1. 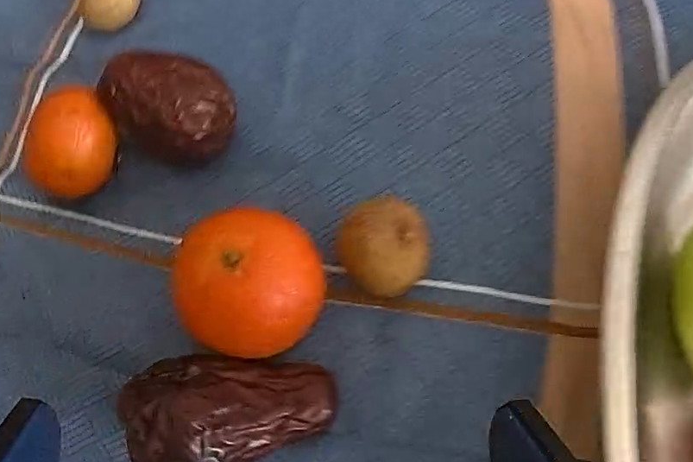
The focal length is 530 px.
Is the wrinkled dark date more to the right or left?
left
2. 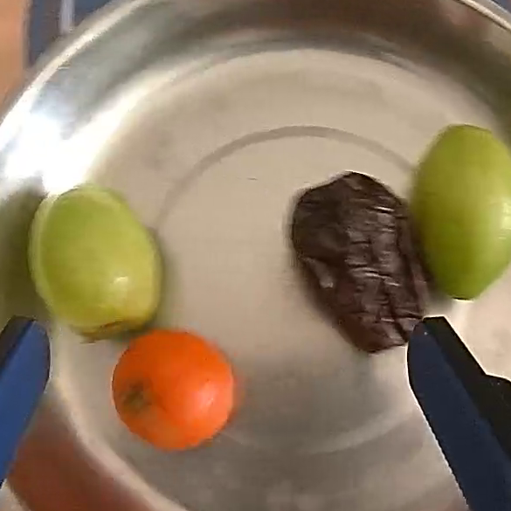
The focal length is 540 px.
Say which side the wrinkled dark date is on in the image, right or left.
right
